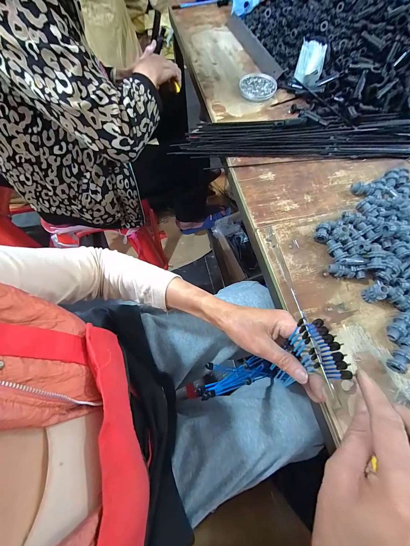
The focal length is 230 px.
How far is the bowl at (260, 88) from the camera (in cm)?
59.0
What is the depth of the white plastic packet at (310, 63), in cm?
59.0
